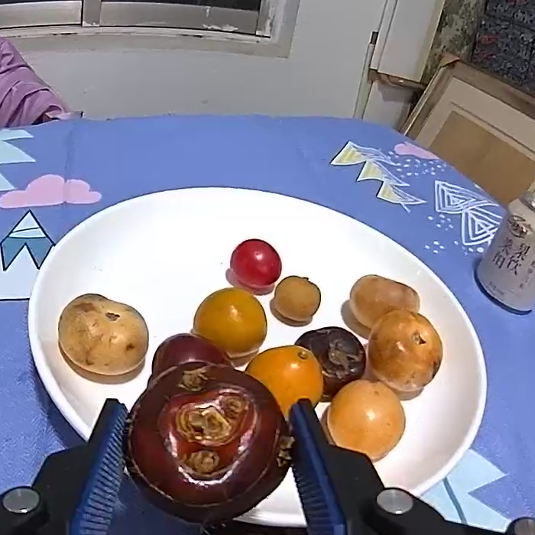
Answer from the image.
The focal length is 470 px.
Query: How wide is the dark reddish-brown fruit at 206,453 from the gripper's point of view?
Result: 1.5 inches
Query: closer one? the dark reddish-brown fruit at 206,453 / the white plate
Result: The dark reddish-brown fruit
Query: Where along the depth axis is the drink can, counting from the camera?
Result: 12.0 inches
